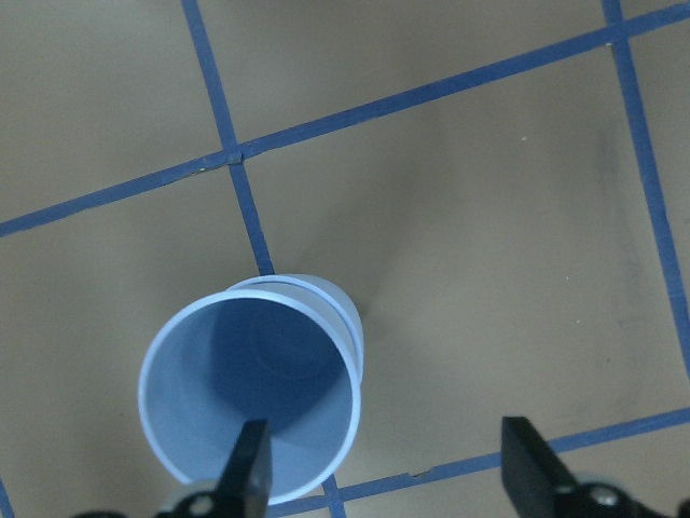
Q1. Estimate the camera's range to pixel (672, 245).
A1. 29.9 centimetres.

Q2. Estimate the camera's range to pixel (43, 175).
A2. 33.0 centimetres.

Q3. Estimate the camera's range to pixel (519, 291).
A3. 31.0 centimetres.

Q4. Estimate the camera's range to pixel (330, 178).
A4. 31.3 centimetres.

